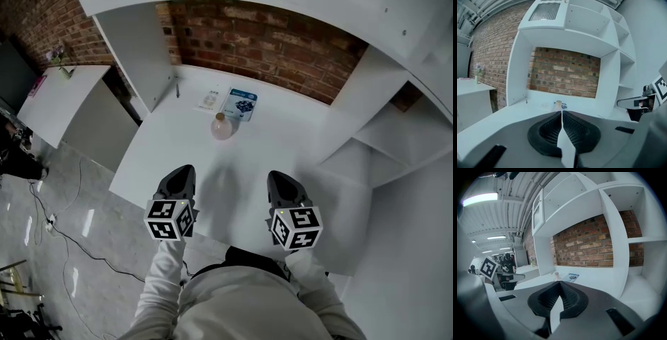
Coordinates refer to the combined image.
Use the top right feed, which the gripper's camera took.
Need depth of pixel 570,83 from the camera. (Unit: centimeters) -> 61 cm from the camera.
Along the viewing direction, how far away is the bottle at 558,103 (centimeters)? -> About 31 cm.
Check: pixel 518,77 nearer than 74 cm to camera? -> yes
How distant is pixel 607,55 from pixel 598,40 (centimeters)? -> 21 cm or so.
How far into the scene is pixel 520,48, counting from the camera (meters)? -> The camera is 0.32 m from pixel 520,48.
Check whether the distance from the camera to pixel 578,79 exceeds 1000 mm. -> no
